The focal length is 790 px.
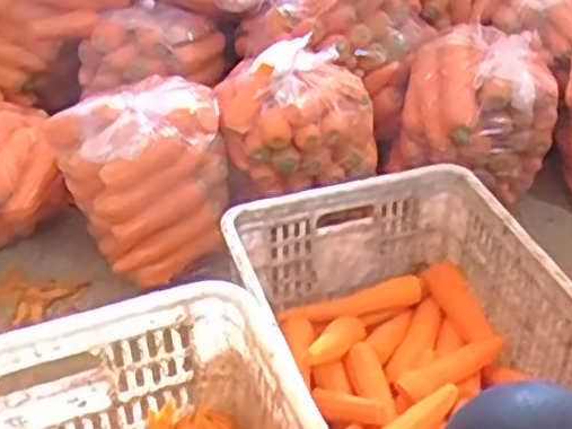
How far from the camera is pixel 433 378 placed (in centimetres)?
96.9

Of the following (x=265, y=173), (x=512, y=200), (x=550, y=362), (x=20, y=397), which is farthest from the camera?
(x=512, y=200)

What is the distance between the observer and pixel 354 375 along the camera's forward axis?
39.53 inches

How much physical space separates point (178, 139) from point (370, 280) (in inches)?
13.72

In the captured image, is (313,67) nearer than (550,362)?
No

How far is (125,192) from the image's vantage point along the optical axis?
1.197 meters

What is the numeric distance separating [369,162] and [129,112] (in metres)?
0.413

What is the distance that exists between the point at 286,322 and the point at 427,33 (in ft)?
2.379

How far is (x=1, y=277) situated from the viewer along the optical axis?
137.0 cm

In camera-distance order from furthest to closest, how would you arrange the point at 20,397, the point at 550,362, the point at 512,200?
the point at 512,200
the point at 550,362
the point at 20,397

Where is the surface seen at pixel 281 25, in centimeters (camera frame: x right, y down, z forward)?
(-0.8, -34.4, 143.8)

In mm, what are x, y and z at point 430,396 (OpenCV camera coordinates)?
(174, 219, 942)

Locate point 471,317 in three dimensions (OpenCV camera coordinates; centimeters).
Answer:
(25.8, 14.4, 108.9)

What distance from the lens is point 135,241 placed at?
1249mm

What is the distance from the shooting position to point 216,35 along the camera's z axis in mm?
1590

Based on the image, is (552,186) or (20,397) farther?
(552,186)

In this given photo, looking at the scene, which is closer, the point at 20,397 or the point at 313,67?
the point at 20,397

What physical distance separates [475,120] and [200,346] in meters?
0.676

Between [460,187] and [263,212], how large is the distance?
28.6cm

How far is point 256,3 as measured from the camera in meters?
1.550

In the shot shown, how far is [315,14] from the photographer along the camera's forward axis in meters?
1.431

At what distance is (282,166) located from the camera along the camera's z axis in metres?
1.258

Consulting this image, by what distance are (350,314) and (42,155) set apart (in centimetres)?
58.5
